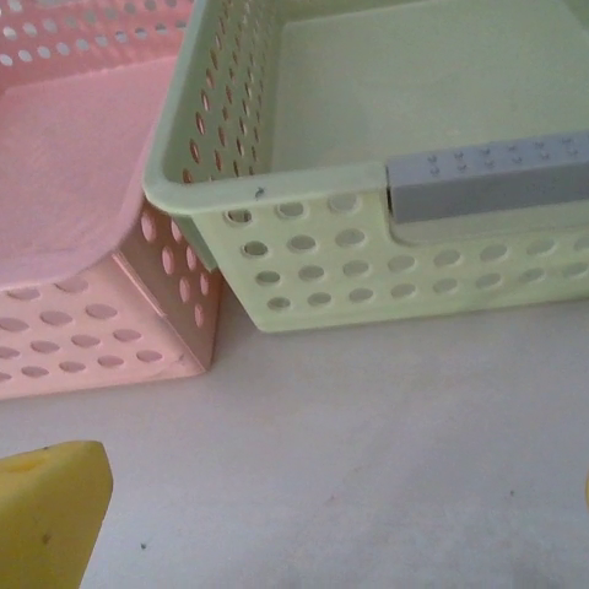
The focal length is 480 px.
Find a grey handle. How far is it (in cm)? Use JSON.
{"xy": [552, 166], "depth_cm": 11.2}
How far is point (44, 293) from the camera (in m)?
0.133
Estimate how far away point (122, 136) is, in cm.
29.3
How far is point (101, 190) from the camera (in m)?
0.264
